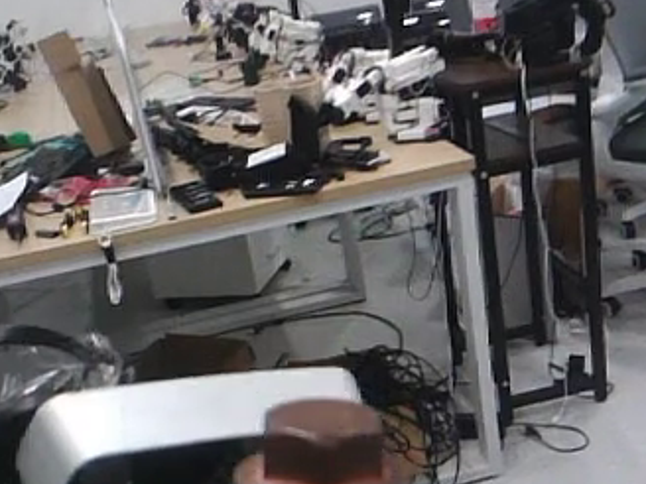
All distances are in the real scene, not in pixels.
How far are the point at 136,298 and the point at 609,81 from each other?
1719 millimetres

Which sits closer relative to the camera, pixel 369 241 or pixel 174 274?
pixel 174 274

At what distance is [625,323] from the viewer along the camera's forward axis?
2.60m

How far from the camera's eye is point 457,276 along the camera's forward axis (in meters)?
1.99

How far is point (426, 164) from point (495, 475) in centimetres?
70.3

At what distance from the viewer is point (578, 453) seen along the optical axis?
6.815 ft

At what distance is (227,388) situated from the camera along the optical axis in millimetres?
204

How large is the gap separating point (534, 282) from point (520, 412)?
0.38m

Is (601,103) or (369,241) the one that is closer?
(601,103)

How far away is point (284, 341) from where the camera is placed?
2.81 metres

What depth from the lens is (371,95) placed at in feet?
6.61

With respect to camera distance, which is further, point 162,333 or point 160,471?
point 162,333

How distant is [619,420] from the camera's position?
7.131 feet

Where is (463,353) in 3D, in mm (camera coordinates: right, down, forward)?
(348, 275, 2369)

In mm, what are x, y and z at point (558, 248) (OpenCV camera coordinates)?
(634, 19, 2600)

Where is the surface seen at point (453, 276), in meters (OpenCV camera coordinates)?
(0.282, 0.074, 2.070)

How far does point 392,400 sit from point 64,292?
1.76 m

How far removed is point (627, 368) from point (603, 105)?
0.65 metres

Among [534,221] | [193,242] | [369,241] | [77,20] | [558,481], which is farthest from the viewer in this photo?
[77,20]

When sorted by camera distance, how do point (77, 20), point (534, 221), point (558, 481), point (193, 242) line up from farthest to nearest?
point (77, 20)
point (534, 221)
point (558, 481)
point (193, 242)

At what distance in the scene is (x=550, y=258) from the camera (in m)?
2.54

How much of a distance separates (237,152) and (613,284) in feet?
4.20

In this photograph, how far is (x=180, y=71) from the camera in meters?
3.31
